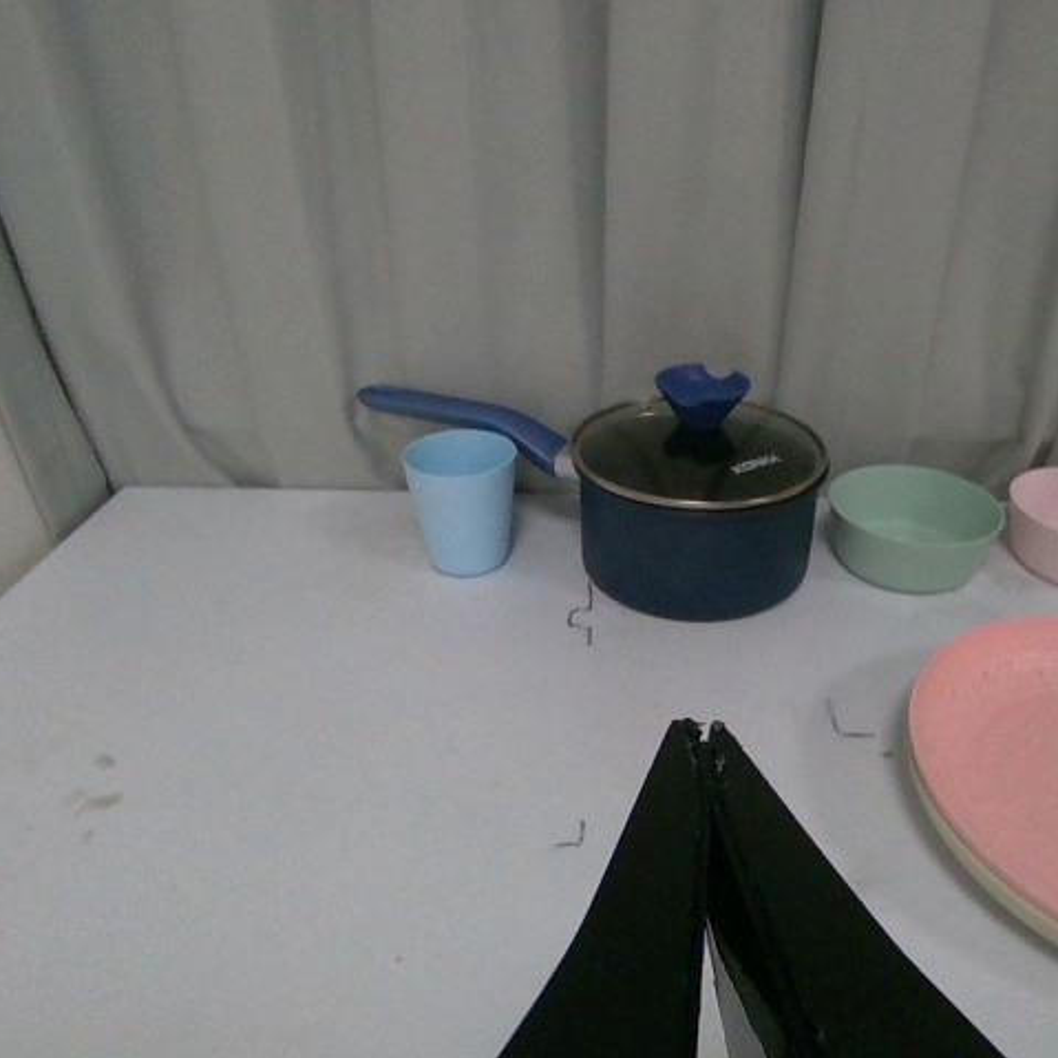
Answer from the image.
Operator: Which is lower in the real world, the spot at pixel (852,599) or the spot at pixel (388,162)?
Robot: the spot at pixel (852,599)
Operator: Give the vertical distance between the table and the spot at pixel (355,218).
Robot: ~222 millimetres
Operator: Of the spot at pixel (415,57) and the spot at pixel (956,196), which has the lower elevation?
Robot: the spot at pixel (956,196)
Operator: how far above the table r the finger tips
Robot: ~269 millimetres
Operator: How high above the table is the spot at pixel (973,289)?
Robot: ~174 millimetres
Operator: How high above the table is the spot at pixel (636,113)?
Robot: ~287 millimetres
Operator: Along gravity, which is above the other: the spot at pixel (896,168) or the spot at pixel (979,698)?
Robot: the spot at pixel (896,168)
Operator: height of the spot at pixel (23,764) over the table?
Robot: ~0 millimetres
